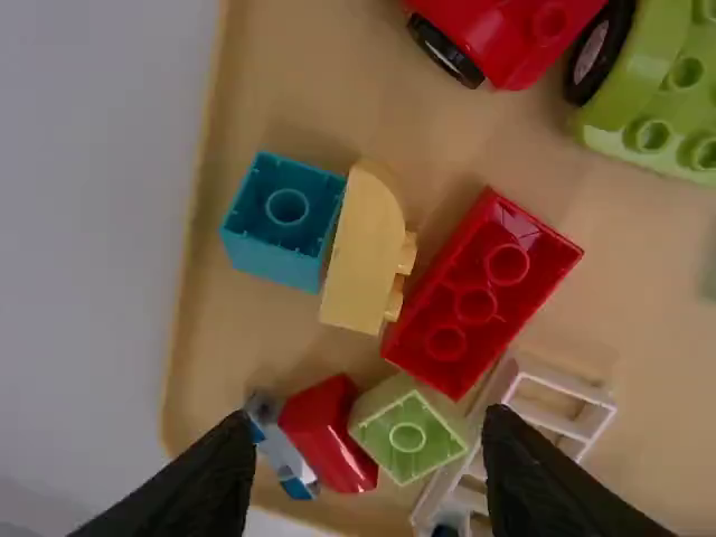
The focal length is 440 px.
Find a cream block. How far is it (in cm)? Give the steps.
Pixel: (360, 257)
Endpoints: (355, 331), (388, 187)
Apparent size = sqrt((388 - 355)^2 + (331 - 187)^2) = 148 px
True size ≈ 4.6 cm
Distance from the camera = focal length * true size / apparent size = 440 * 4.6 / 148 = 13.7 cm
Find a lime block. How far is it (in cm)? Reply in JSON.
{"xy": [408, 430], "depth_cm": 16.2}
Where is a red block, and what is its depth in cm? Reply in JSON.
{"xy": [481, 295], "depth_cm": 14.2}
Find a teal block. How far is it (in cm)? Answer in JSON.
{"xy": [270, 261], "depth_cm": 13.9}
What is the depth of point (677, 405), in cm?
16.8
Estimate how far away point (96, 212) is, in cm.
17.2
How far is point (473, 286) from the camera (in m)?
0.139
